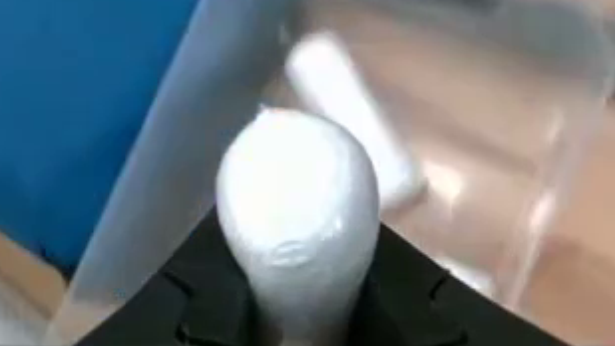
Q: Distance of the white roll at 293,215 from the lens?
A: About 7.4 cm.
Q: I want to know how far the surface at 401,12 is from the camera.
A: It's 30.4 cm away.
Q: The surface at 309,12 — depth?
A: Depth: 31.1 cm.
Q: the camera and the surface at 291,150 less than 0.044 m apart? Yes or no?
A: no
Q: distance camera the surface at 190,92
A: 25.9 cm.
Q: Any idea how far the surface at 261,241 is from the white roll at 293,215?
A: I'd say 0.5 cm.
